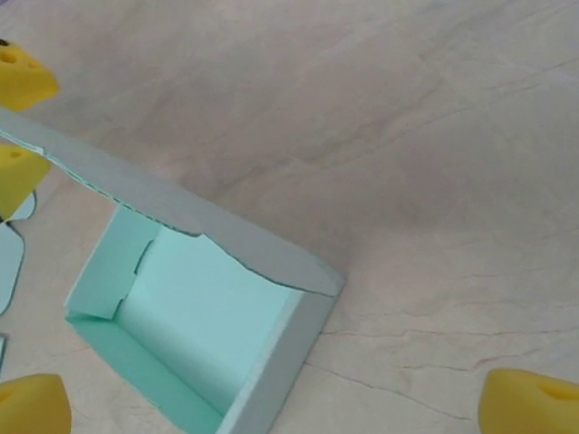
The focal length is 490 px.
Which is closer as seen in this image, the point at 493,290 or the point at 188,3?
the point at 493,290

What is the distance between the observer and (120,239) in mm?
316

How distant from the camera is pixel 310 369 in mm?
258

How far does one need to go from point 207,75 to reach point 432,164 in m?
0.20

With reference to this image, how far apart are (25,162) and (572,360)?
0.27 m

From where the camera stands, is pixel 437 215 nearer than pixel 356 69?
Yes

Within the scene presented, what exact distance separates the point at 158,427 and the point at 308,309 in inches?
5.15

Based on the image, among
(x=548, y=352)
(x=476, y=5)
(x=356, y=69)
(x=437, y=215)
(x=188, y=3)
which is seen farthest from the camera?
(x=188, y=3)

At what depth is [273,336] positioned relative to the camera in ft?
0.76

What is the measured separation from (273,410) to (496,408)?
0.18 m

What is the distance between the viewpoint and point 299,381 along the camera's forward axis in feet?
0.85

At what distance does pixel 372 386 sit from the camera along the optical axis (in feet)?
0.79

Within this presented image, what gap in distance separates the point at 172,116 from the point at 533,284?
277 mm

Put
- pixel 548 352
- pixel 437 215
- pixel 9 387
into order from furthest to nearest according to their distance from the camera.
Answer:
pixel 437 215
pixel 548 352
pixel 9 387

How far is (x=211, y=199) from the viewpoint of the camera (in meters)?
0.33

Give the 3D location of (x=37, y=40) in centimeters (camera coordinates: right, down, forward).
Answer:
(-28.7, -20.2, 53.9)

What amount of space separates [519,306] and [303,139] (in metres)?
0.16

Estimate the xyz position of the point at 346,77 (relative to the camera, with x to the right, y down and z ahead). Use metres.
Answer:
(0.036, -0.088, 0.308)

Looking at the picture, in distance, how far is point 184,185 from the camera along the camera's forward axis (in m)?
0.34

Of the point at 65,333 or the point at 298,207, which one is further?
the point at 65,333

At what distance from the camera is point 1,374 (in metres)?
0.38

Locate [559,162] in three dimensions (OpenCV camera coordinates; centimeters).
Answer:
(12.5, -2.6, 23.2)

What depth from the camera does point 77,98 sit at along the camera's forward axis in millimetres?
456
